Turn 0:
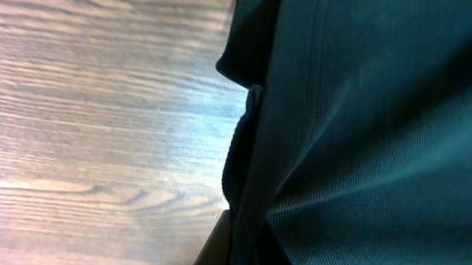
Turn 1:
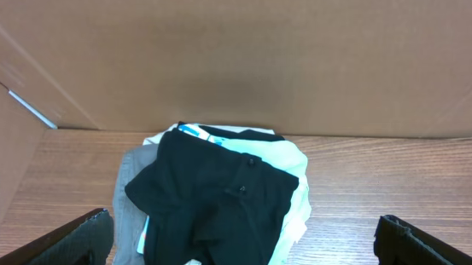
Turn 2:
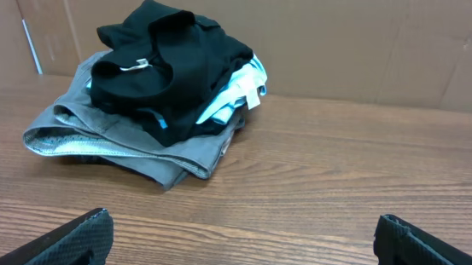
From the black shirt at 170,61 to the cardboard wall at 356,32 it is 397 mm.
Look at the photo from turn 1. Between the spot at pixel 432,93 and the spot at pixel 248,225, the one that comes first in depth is the spot at pixel 248,225.
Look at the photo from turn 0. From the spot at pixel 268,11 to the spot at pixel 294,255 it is 134 mm.
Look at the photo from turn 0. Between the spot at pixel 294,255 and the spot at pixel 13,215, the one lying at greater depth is the spot at pixel 13,215.
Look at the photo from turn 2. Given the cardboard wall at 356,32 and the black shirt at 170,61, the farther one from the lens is the cardboard wall.
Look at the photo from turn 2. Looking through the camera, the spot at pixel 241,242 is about 289 mm away.
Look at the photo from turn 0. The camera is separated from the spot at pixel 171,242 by 282 mm.
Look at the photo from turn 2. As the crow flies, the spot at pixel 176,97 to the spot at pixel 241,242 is 174 mm.
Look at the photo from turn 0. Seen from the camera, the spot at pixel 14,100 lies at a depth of 187 mm.
